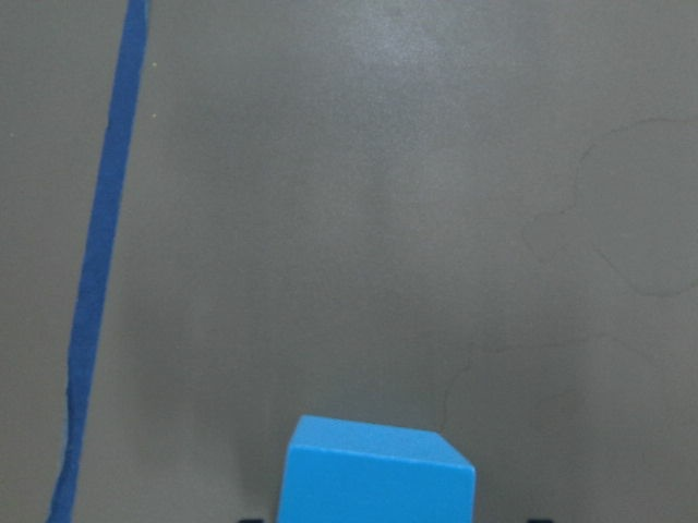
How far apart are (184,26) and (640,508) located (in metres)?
0.248

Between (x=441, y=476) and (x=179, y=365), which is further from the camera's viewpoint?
(x=179, y=365)

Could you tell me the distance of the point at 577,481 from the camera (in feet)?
0.585

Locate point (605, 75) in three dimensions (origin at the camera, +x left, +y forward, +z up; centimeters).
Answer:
(-10.3, 20.2, 7.4)

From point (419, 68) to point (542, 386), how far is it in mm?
130

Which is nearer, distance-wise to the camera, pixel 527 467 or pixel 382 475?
pixel 382 475

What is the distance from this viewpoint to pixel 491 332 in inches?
7.27

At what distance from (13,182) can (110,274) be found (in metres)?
0.051

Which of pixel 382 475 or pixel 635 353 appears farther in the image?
pixel 635 353

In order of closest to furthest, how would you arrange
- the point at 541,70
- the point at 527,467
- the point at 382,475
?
the point at 382,475 → the point at 527,467 → the point at 541,70

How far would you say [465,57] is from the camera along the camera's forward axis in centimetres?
20.0

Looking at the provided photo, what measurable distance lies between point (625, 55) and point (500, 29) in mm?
52

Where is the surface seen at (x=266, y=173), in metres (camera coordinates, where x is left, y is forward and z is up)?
(0.031, 0.190, 0.033)

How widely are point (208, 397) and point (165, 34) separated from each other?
0.141 metres

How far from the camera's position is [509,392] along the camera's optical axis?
0.182 meters

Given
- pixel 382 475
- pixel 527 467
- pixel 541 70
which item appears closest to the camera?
pixel 382 475

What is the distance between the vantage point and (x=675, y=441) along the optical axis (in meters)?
0.182

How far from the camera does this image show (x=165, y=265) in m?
0.184

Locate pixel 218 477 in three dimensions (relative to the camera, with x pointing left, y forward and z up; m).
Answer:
(0.045, 0.174, -0.076)

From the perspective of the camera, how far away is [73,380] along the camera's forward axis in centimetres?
17.7

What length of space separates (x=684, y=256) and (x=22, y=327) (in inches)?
9.70

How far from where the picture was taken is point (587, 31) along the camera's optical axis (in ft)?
0.670

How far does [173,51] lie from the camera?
0.196m
